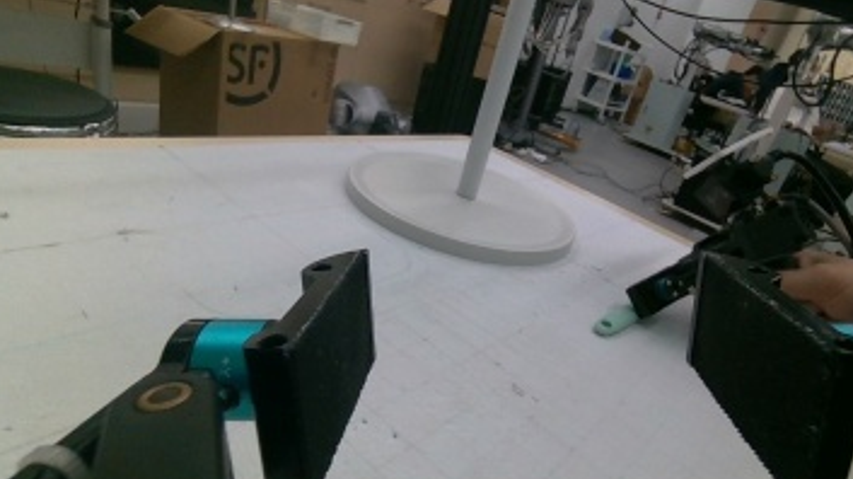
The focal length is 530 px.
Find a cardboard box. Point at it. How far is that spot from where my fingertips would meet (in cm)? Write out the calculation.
Where the fingertips would meet: at (528, 297), depth ≈ 11.4 cm
Cardboard box: at (247, 81), depth ≈ 165.9 cm
Ahead = object depth − fingertip depth = 165.9 − 11.4 = 154.5 cm
Right of the fingertips ≈ -76.0 cm
Down from the fingertips ≈ -58.5 cm
Straight-line distance = √(ahead² + right² + down²) = √(154.5² + (-76.0)² + (-58.5)²) = 181.8 cm
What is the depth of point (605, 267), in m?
0.450
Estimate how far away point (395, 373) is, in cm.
25.1
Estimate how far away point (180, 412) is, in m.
0.062
